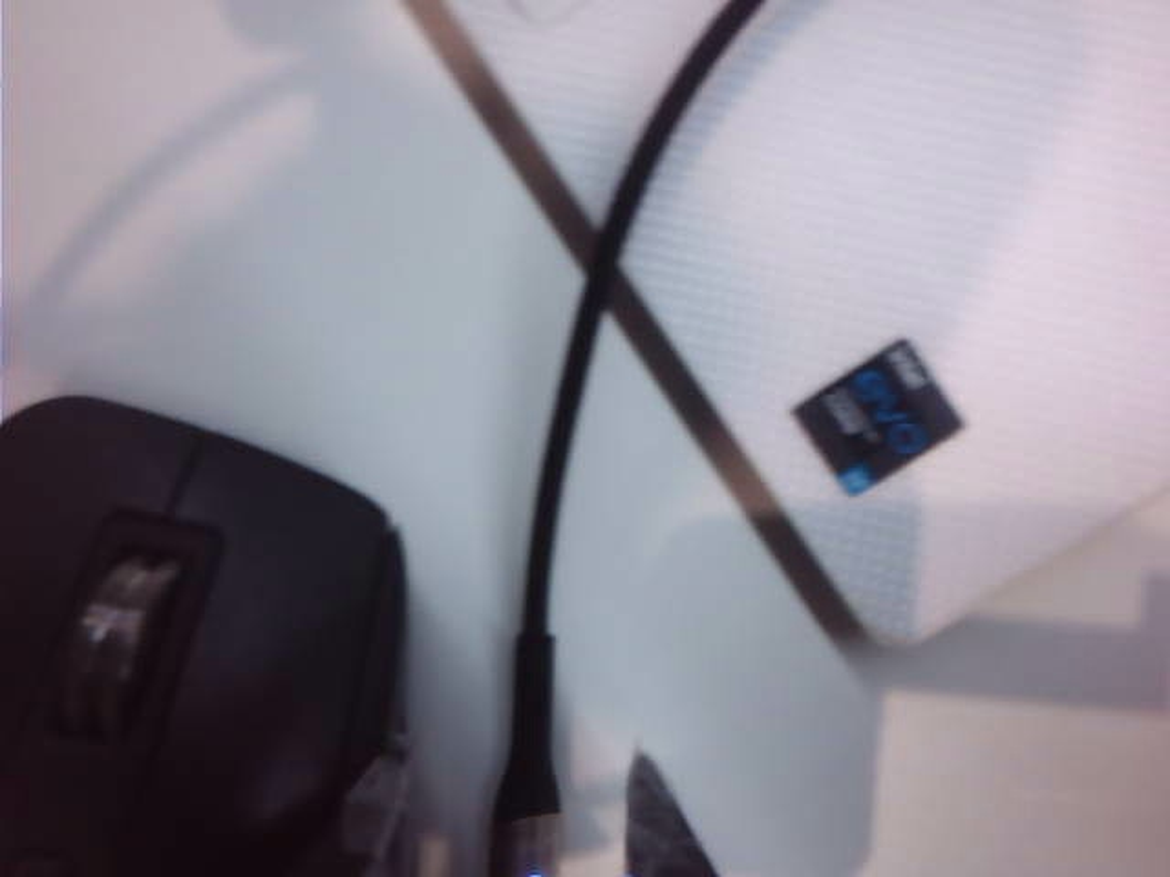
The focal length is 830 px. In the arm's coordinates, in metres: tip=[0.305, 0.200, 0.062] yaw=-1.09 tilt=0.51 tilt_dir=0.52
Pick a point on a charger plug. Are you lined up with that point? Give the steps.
Charger plug: pixel (525, 779)
Going straight down, the gripper lands at: (535, 703)
Offset right in the picture ≈ -0.001 m
Offset up in the picture ≈ -0.011 m
Picture right, in the arm's axes = (cos(yaw), sin(yaw)) = (cos(-1.09), sin(-1.09)) = (0.462, -0.887)
Picture up, in the arm's axes = (-sin(yaw), cos(yaw)) = (0.887, 0.462)
Move = offset right · picture right + offset up · picture up = -0.001 · (0.462, -0.887) + (-0.011) · (0.887, 0.462) = (-0.010, -0.004) m
Goal = tip + move = (0.305, 0.200) + (-0.010, -0.004) = (0.295, 0.196) m
Length of the move = √((-0.010)² + (-0.004)²) = 0.011 m
Lined up (within 0.02 m)? 0.011 < 0.02, so yes
